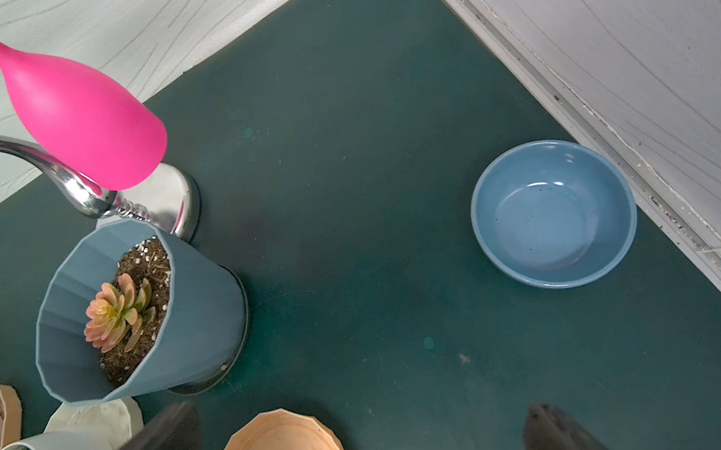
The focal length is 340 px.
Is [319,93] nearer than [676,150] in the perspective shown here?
No

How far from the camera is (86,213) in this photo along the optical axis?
36.5cm

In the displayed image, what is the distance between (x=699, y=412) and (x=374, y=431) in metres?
0.242

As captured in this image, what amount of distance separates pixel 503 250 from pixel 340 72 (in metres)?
0.290

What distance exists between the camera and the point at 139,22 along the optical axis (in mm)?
483

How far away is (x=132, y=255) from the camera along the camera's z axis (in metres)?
0.317

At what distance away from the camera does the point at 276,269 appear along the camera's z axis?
379 millimetres

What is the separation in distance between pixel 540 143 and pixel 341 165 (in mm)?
203

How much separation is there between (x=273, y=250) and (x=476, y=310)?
0.730ft

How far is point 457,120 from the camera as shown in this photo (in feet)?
1.261

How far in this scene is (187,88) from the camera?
0.516m

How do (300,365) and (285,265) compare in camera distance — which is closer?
(300,365)

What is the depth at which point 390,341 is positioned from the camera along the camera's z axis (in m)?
0.324

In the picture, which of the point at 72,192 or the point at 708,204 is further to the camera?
the point at 72,192

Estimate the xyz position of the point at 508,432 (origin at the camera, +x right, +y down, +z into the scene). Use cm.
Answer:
(11.9, 15.7, 27.9)

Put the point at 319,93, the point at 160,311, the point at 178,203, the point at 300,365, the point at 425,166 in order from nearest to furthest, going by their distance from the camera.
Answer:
the point at 160,311, the point at 300,365, the point at 425,166, the point at 178,203, the point at 319,93

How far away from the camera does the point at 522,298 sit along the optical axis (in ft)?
1.015

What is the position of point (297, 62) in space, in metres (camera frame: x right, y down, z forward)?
(-0.088, -0.208, 0.476)

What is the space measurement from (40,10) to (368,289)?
1.742ft

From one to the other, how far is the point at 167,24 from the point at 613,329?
2.099 ft

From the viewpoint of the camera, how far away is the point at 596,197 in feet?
0.983

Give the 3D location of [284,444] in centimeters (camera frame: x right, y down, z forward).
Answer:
(-7.1, 18.9, 30.9)

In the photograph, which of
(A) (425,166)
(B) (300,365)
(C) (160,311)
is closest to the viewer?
(C) (160,311)
